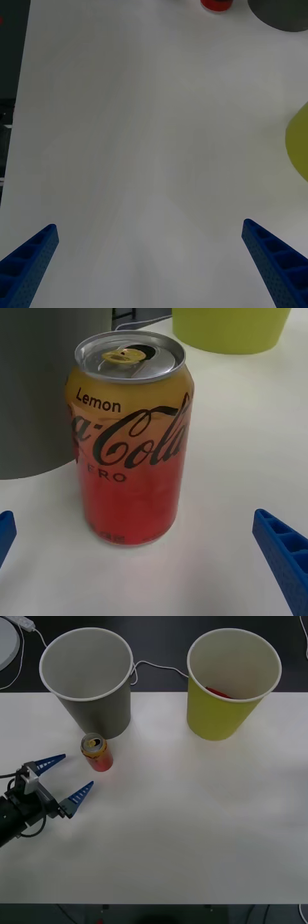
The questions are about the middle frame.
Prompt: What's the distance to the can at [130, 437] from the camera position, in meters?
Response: ~0.148 meters

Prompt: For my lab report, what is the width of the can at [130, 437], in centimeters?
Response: ~6.1 centimeters

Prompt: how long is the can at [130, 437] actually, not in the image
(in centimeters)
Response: ~13.0 centimeters

